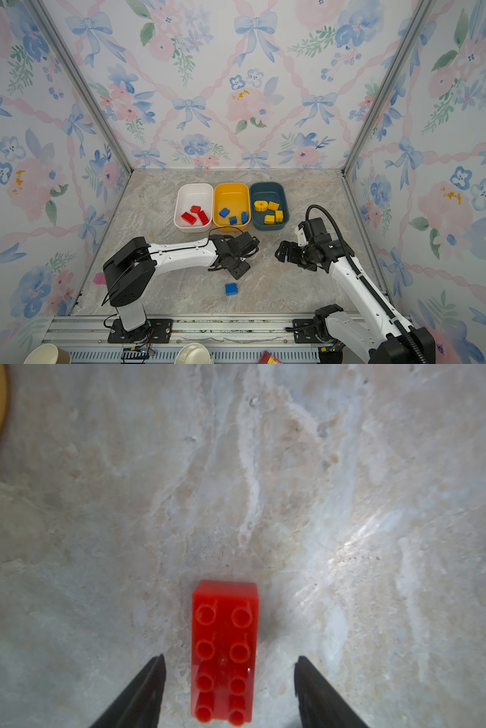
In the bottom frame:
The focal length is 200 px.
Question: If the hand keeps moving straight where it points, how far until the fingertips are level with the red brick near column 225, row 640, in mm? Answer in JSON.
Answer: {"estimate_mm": 7}

